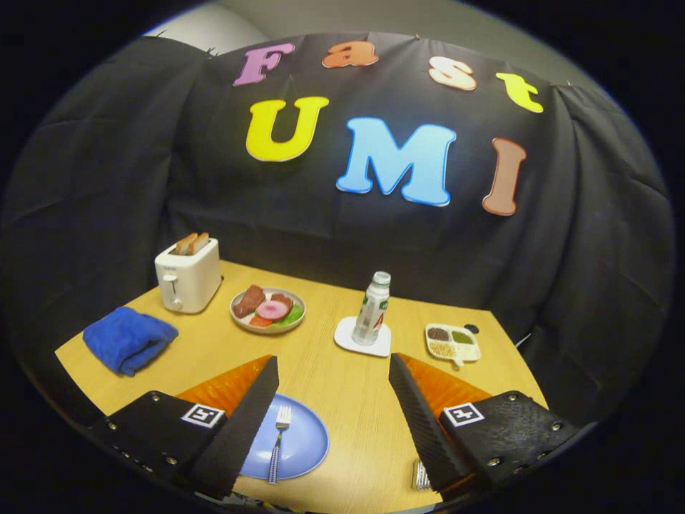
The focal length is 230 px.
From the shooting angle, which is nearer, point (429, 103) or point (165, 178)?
point (429, 103)

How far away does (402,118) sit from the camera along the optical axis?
561 mm

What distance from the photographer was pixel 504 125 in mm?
492

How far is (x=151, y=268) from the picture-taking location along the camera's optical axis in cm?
78.9

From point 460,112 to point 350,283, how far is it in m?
0.742

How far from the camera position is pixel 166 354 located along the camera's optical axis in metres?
0.329

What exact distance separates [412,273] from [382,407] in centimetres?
49.0

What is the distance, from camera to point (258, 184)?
0.705m

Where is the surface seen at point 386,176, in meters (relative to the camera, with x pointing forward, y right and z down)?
(0.633, 0.127, -0.267)

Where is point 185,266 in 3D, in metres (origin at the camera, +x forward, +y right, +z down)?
(0.427, -0.340, 0.020)

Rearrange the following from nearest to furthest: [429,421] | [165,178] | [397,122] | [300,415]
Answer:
[429,421]
[300,415]
[397,122]
[165,178]

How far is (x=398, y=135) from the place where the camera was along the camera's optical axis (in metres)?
0.582

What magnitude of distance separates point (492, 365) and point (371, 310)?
357mm

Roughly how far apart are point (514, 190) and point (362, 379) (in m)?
0.742

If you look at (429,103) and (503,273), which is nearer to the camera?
(429,103)

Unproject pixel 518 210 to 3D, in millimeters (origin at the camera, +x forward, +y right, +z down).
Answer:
(585, 566, -177)

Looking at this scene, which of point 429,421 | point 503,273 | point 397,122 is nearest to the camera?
point 429,421

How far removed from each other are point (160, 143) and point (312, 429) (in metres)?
1.165

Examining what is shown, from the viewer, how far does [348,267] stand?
75.0 centimetres

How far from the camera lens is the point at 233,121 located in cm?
63.6

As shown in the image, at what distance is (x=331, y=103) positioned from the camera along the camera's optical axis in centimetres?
57.7

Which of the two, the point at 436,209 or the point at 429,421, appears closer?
the point at 429,421

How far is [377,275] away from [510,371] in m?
0.446
